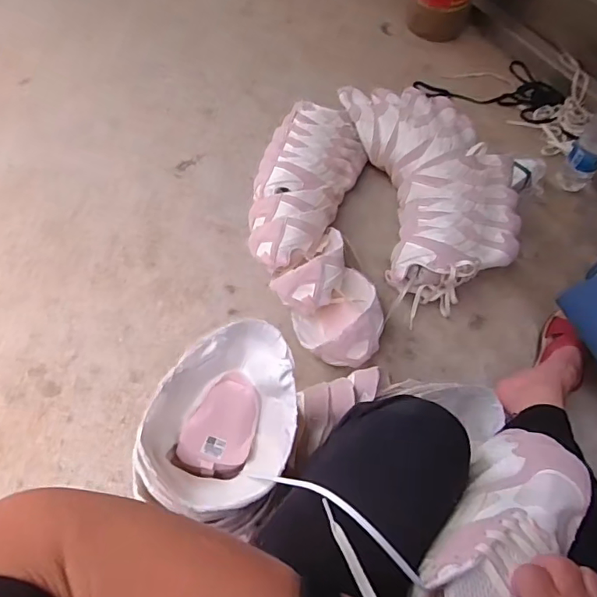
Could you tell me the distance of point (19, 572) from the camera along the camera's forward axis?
8.15 inches

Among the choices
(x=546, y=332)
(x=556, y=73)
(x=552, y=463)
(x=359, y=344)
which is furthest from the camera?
(x=556, y=73)

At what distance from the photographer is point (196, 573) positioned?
0.228 m

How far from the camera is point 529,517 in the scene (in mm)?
441

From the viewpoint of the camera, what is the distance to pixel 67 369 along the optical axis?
925 millimetres

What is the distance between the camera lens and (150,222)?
1.065 meters

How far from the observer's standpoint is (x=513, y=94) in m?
1.260

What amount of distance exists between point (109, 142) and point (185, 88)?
9.08 inches

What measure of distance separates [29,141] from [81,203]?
0.241 meters

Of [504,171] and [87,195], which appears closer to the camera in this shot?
[504,171]

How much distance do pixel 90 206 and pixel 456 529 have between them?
37.51 inches

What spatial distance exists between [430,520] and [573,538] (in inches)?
5.63

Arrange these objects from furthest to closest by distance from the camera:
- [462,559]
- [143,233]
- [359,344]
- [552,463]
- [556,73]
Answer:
[556,73], [143,233], [359,344], [552,463], [462,559]

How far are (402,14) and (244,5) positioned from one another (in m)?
0.426

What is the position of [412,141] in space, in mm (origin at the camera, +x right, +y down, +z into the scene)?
(223, -307, 1002)

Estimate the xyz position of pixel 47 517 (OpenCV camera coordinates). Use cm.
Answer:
(-11.1, 9.7, 22.6)

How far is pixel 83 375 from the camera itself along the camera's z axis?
922mm

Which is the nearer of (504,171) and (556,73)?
(504,171)

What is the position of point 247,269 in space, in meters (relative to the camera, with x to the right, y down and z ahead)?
(-0.100, -0.057, 1.002)

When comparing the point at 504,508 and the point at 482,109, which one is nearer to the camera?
the point at 504,508

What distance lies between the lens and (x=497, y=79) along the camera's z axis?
1.281m

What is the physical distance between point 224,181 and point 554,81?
834 mm

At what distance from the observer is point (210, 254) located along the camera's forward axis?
1020 millimetres
